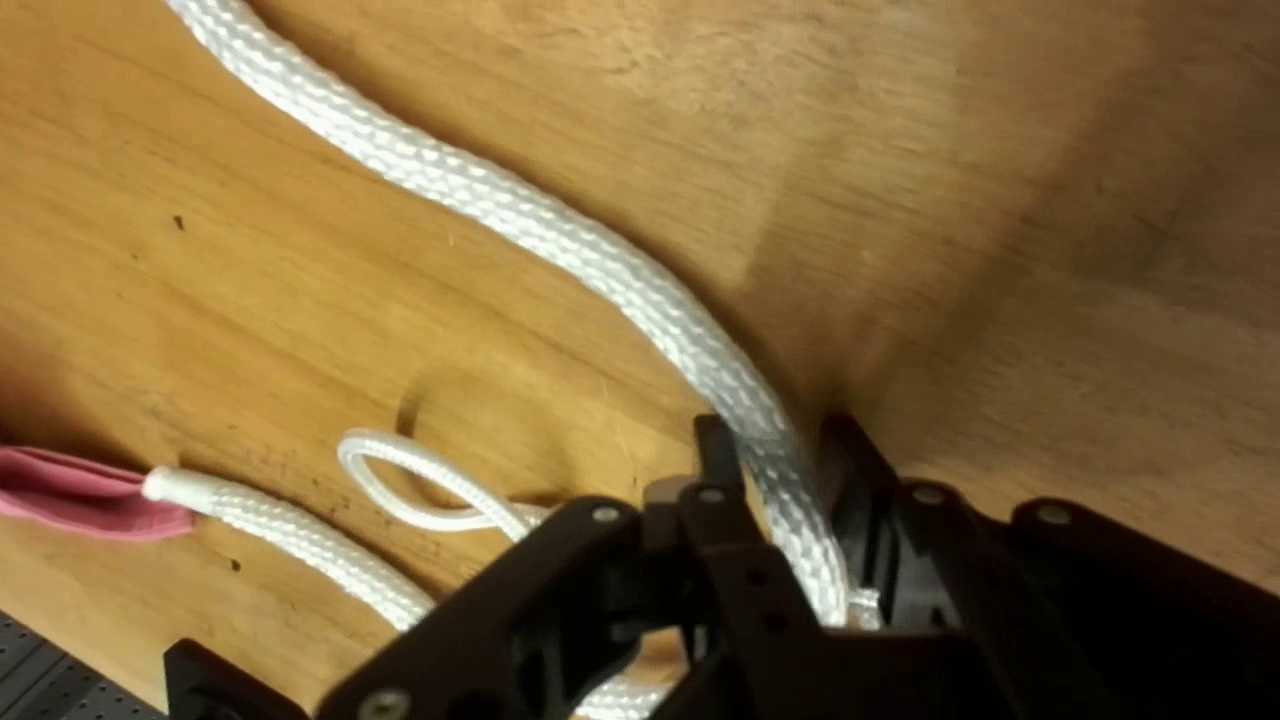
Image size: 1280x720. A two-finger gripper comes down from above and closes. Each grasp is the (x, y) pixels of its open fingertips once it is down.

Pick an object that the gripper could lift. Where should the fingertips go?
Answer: [[433, 548], [445, 416]]

